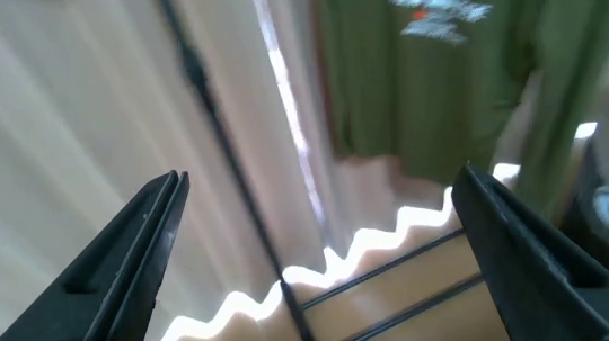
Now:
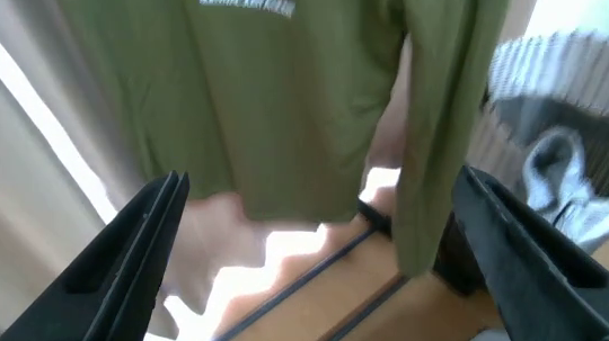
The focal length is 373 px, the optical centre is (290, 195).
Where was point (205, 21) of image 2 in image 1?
[404, 47]
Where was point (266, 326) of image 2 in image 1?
[393, 276]
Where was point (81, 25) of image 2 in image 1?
[322, 48]
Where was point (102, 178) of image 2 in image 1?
[309, 140]
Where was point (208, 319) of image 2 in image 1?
[348, 263]
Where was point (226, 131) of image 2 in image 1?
[398, 116]
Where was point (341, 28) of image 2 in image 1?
[491, 54]
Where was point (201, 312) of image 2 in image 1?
[344, 257]
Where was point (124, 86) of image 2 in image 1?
[337, 85]
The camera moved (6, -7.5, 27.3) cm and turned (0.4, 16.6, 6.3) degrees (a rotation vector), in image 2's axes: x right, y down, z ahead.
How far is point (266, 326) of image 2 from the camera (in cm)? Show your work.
Match in image 1: (393, 276)
Lens distortion: small
Without the rotation = (393, 276) rotated by (-0.4, -16.6, -6.3) degrees = (291, 270)
Parallax in y = 270 - 326 = -56 px
Pixels from centre = 270 - 195 = 75 px
Depth = (focal length · move down - pixels from centre · move ahead) / parallax = (373 · (-7.5) - 75 · 27.3) / (-56) = (-2797.5 - 2047.5) / (-56) = -4845 / (-56) = 86.5 cm
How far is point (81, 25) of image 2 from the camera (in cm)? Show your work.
Match in image 1: (322, 48)
Lens distortion: small
Without the rotation = (322, 48) rotated by (-0.4, -16.6, -6.3) degrees = (196, 51)
Parallax in x = 196 - 81 = 115 px
Pixels from centre = 196 - 290 = -94 px
Depth = (focal length · move right - pixels from centre · move ahead) / parallax = (373 · 6 - (-94) · 27.3) / 115 = (2238 - (-2566.2)) / 115 = 4804.2 / 115 = 41.8 cm
